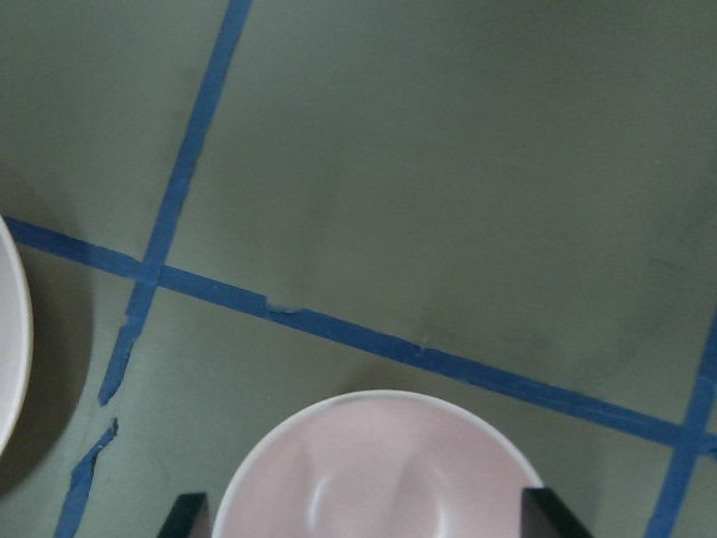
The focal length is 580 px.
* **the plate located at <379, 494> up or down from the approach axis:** Down
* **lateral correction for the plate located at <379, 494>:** Right
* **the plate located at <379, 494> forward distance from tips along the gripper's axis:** 8.4 cm
